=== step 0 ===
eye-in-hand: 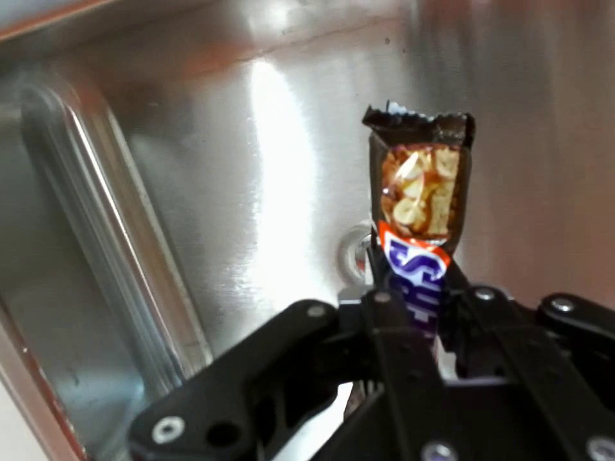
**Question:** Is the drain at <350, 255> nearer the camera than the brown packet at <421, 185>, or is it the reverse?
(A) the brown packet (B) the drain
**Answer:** A

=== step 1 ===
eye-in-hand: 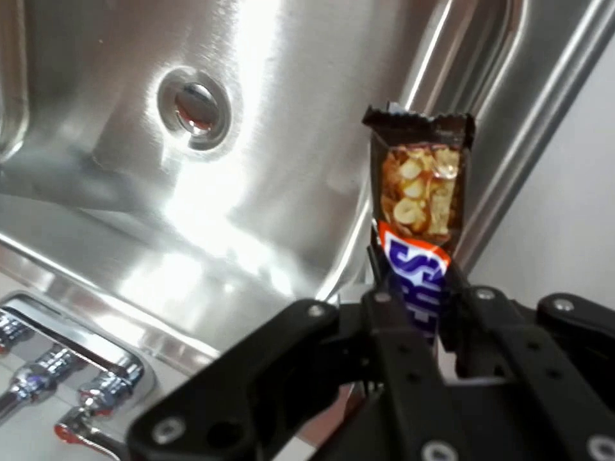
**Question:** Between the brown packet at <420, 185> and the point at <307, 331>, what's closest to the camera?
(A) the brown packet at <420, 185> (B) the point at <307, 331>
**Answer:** B

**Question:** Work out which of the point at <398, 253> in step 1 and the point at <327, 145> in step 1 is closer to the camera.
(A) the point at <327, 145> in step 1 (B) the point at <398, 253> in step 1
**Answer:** B

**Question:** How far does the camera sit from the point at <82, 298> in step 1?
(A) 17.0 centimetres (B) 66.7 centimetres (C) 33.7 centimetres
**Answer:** C

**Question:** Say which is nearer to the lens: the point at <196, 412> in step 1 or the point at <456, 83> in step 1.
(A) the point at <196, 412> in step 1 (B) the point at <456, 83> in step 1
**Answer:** A

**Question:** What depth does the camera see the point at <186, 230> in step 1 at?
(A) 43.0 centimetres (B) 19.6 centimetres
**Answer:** A

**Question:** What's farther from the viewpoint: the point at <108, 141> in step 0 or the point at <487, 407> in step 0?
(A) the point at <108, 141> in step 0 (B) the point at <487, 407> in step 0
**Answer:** A

